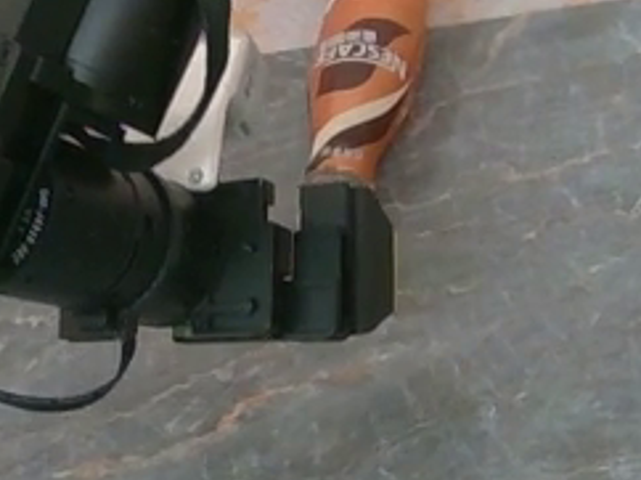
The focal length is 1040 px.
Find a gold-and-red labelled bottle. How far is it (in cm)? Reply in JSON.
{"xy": [372, 49], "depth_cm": 54.9}
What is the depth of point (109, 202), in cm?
34.0
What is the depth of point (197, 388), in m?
0.526
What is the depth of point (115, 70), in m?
0.313
